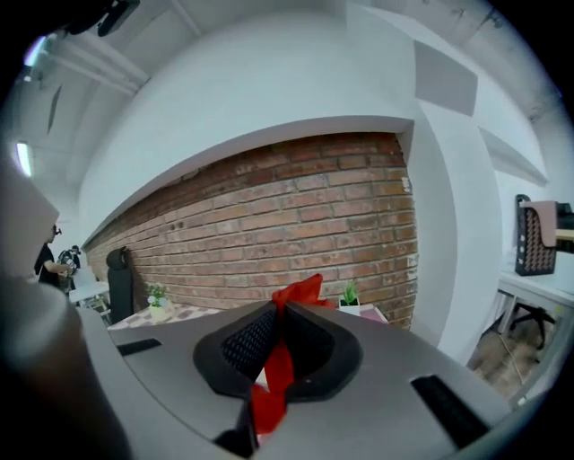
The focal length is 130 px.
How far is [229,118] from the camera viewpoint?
0.38m

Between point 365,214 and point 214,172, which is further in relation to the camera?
point 214,172

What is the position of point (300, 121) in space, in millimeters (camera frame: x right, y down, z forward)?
(53, -352, 351)

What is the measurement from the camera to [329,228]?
0.48 m

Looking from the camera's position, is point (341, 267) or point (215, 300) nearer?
point (341, 267)

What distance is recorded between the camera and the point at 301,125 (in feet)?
1.20

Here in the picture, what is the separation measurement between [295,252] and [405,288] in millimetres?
504

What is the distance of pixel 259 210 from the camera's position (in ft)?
1.72

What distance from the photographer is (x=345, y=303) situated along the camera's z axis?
416 millimetres

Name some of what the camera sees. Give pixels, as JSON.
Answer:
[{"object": "red cuff", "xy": [300, 292]}]

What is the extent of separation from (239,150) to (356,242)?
0.56m

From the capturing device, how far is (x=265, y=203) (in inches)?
20.41

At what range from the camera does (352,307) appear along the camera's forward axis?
1.268 ft

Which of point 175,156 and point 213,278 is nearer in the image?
point 175,156

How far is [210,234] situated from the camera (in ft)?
1.86

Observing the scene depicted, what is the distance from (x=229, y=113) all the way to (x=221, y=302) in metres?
0.80

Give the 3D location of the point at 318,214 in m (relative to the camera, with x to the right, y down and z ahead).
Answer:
(0.129, -0.074, 0.487)

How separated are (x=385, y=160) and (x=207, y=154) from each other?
2.270ft
